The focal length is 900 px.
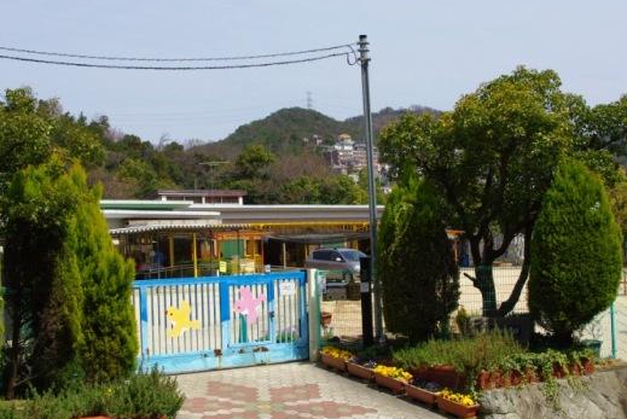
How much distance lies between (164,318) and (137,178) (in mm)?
53962

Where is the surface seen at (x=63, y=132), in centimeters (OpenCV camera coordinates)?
(-329, -102, 1185)

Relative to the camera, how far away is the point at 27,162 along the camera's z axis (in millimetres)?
10968

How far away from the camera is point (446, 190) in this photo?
53.7 feet

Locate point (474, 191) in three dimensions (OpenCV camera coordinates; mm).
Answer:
(2913, -326, 16313)

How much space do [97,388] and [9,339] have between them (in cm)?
178

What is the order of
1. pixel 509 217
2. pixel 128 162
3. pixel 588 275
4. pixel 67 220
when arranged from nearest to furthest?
pixel 67 220
pixel 588 275
pixel 509 217
pixel 128 162

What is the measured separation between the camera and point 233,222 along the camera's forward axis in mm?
35955

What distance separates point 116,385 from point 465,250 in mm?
23925

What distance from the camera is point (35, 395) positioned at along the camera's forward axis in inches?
370

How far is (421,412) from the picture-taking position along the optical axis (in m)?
12.5

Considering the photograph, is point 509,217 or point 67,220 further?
point 509,217

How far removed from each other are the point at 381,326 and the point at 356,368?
1.14 meters

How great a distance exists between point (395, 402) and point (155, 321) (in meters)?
4.02

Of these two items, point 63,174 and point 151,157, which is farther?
point 151,157

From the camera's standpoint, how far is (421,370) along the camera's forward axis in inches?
524

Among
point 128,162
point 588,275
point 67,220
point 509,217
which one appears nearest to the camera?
point 67,220

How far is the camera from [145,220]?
104 ft

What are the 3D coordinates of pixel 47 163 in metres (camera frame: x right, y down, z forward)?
(-3.25, -0.56, 10.98)

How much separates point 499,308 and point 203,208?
19.9 m

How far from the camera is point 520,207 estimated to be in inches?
625

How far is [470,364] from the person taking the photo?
12.4 metres

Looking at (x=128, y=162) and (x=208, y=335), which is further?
(x=128, y=162)
